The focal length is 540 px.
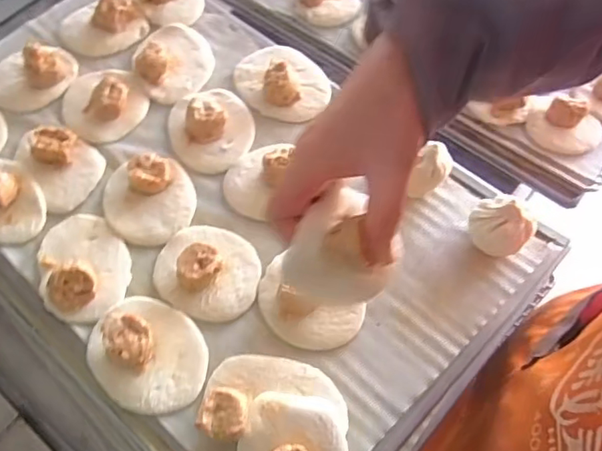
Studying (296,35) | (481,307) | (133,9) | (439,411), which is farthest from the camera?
(296,35)

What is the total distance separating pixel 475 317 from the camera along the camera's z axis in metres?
0.50

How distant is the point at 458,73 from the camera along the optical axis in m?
0.32

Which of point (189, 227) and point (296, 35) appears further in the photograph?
point (296, 35)

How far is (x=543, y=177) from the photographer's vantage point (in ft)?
2.37

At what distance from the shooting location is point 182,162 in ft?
1.79

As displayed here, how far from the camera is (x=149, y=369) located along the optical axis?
422 millimetres

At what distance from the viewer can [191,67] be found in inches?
24.04

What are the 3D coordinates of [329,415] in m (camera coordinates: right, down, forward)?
(0.022, 0.151, 0.417)

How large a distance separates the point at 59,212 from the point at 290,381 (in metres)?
0.28

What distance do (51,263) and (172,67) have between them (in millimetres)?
262

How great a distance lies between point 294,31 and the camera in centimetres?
81.1

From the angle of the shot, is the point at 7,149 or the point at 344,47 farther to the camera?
the point at 344,47

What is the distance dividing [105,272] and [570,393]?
36.5 cm

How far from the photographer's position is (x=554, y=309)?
1.685 ft

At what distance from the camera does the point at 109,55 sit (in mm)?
612

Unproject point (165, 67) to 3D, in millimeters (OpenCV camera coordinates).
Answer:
(-147, -169, 583)

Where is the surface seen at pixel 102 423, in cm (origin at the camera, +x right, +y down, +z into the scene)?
(-17.1, 17.1, 42.7)

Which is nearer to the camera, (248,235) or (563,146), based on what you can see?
(248,235)

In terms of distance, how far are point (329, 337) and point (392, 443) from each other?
10.0cm

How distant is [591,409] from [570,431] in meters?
0.02

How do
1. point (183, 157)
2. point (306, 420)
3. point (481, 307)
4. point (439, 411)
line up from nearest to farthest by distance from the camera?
point (306, 420) < point (439, 411) < point (481, 307) < point (183, 157)

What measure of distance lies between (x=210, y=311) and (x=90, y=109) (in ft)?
0.83
